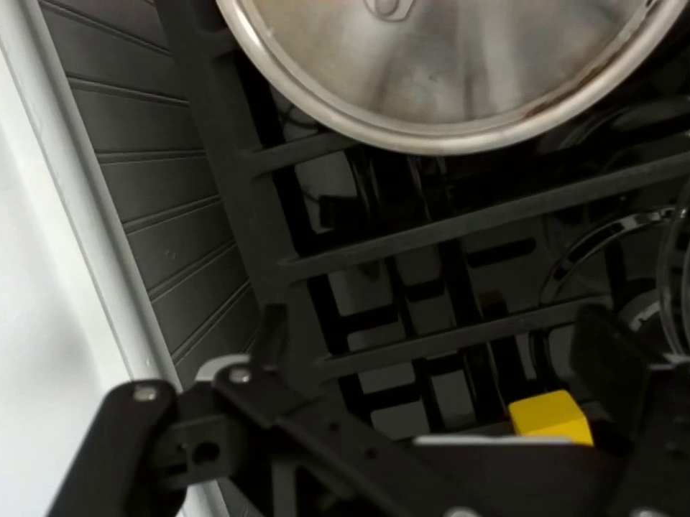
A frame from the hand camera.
How far away does pixel (597, 332) sit from the point where this was shot? I need it in cm. 14.8 cm
Say the depth of pixel (593, 491). I need it in cm. 8.5 cm
How far into the scene is pixel (605, 269), counting from the camera? I need it in cm. 27.7 cm
